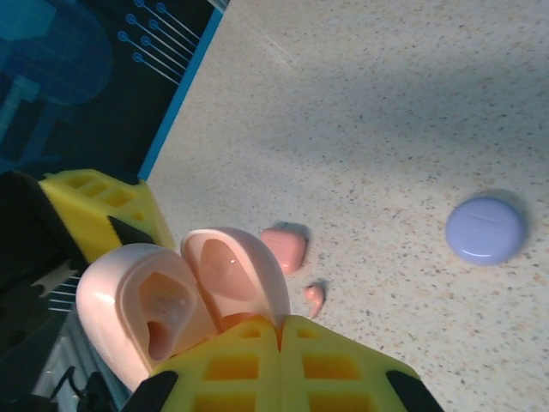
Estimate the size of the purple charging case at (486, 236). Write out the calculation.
Real size ≈ 4.9 cm
Edges: (486, 196), (486, 264)
Size in pixels = 264 - 196 = 68 px
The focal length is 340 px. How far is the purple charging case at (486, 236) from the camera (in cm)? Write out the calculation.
Distance = focal length · real size / size in pixels = 340 · 4.9 / 68 = 24.5 cm
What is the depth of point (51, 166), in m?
0.143
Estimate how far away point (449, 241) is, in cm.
24.5
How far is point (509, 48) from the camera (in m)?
0.278
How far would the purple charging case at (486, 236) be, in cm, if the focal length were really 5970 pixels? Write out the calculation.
Distance = focal length · real size / size in pixels = 5970 · 4.9 / 68 = 430.2 cm
